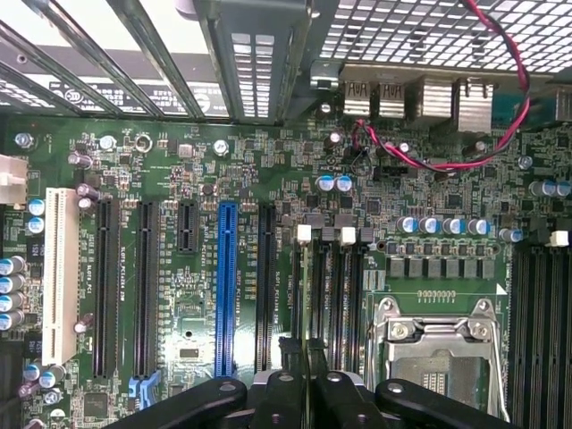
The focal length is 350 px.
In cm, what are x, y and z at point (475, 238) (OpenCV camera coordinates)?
(10.7, 1.1, 19.6)

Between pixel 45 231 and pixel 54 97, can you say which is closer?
pixel 54 97

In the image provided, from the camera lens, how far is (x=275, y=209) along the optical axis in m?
0.185

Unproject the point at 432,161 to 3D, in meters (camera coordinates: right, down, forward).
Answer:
(0.081, -0.031, 0.192)

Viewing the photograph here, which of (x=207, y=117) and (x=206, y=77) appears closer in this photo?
(x=206, y=77)

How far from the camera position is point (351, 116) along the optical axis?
0.179 meters

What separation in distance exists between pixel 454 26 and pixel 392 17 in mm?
24

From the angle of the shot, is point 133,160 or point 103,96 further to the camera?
point 133,160

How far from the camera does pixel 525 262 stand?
0.642 ft

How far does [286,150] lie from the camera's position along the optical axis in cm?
18.9

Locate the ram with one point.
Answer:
[305, 304]

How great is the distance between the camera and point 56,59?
117 mm

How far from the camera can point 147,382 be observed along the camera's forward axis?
17.3cm

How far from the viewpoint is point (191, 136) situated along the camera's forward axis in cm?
18.5

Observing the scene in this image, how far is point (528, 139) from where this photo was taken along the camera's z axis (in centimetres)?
19.9

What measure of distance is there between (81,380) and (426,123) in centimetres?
22.2

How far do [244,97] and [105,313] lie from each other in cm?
12.7

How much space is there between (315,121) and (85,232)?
0.134m

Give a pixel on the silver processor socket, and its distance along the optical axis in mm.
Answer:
(443, 352), 192 mm

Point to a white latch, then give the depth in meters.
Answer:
(303, 233), 0.171 meters
